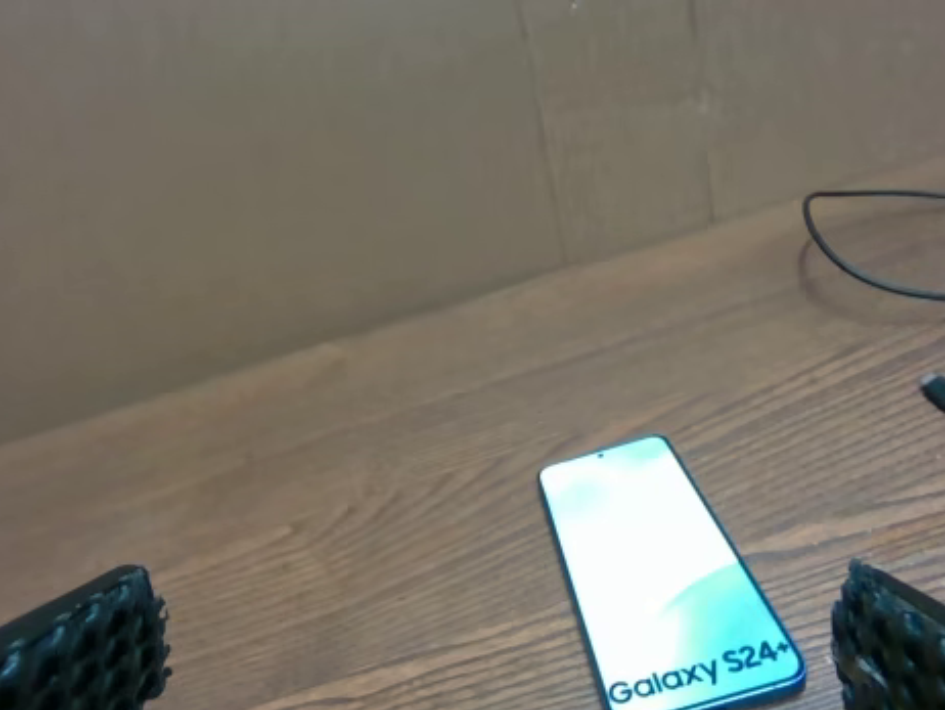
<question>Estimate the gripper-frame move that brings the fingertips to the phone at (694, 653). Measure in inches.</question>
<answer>3.3 right, then 5.5 down, then 4.4 forward</answer>
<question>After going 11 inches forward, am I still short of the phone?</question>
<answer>Nope</answer>
